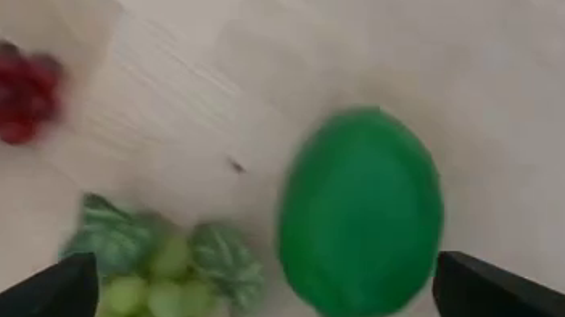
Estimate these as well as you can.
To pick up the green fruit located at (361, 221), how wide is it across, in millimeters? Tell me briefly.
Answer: The green fruit located at (361, 221) has a width of 72mm.
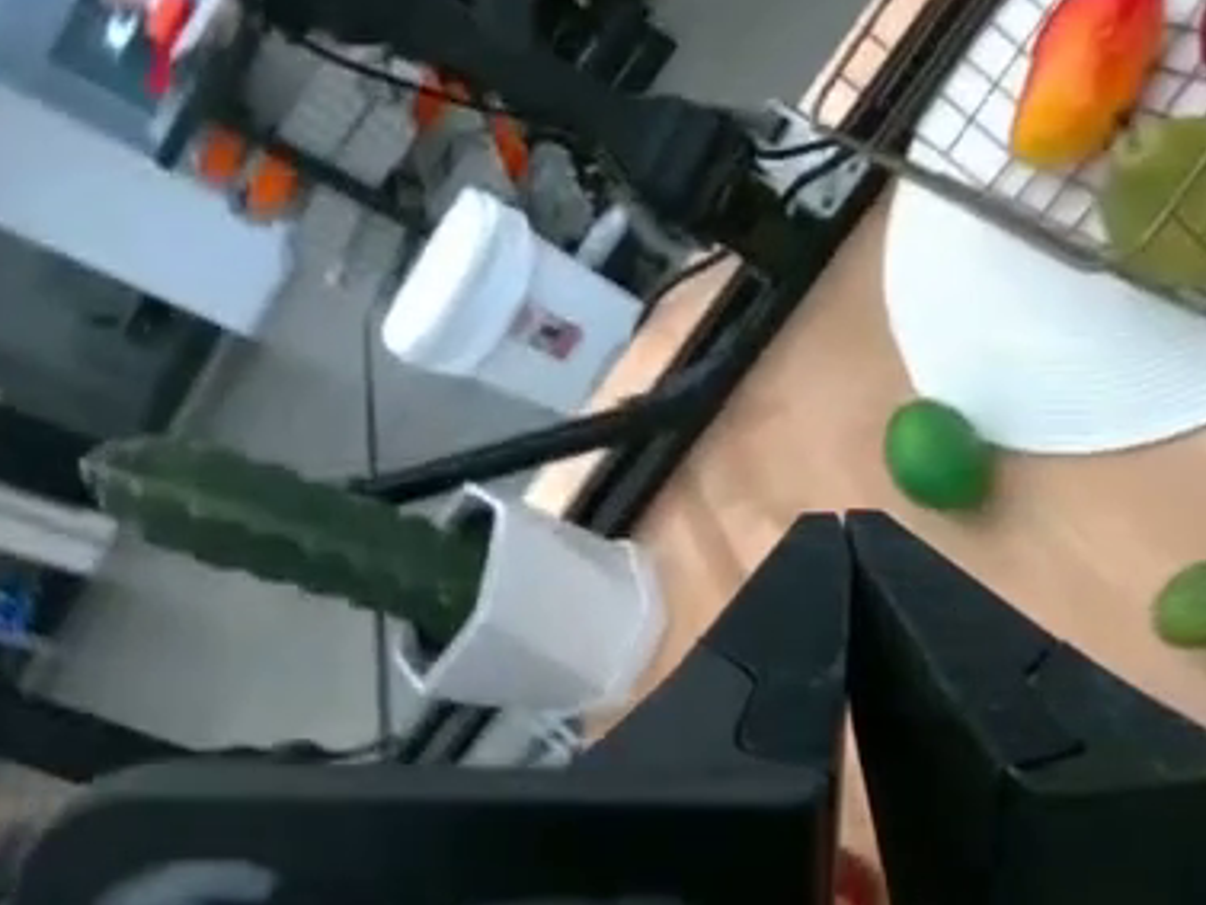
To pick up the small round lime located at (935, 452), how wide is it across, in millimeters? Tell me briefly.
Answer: The small round lime located at (935, 452) has a width of 53mm.
